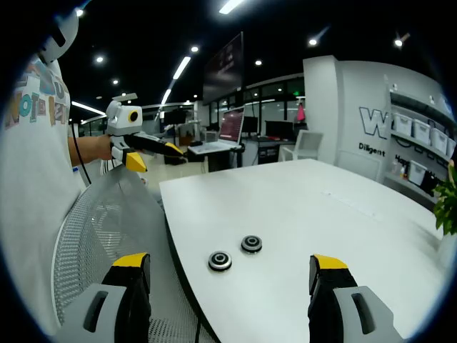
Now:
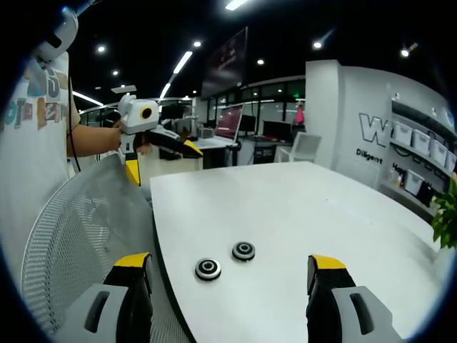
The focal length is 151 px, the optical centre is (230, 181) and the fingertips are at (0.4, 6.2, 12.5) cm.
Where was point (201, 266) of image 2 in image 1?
[213, 258]
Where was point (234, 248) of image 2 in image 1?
[243, 241]
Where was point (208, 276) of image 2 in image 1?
[220, 266]
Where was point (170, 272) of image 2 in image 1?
[184, 265]
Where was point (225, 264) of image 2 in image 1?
[235, 255]
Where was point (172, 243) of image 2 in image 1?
[185, 239]
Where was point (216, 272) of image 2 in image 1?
[227, 264]
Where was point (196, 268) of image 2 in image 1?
[209, 260]
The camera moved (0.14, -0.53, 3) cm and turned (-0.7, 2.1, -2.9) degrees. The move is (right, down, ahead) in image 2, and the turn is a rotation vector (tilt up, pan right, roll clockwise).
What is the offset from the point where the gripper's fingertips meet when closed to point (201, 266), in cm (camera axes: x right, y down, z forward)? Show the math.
Match in image 1: (213, 258)
Lens distortion: too large to triangulate
Depth by eye ≈ 21.8 cm
Right of the camera ≈ -4.8 cm
Down from the camera ≈ 14.0 cm
Offset = (right, down, depth) - fingertips = (-4.8, 14.0, 21.8) - (0.4, 6.2, 12.5) = (-5.2, 7.8, 9.3) cm
Between the fingers? no
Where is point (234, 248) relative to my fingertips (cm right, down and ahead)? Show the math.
Match in image 1: (243, 241)
Lens distortion: small
Corrected for the turn = (243, 241) rotated by (0.7, -2.1, 2.9) degrees = (234, 239)
Parallax in y = 239 - 248 = -9 px, too small to triangulate
Depth by eye ≈ 26.4 cm
Right of the camera ≈ 0.8 cm
Down from the camera ≈ 12.5 cm
Offset = (right, down, depth) - fingertips = (0.8, 12.5, 26.4) - (0.4, 6.2, 12.5) = (0.4, 6.3, 13.9) cm
Between the fingers? no
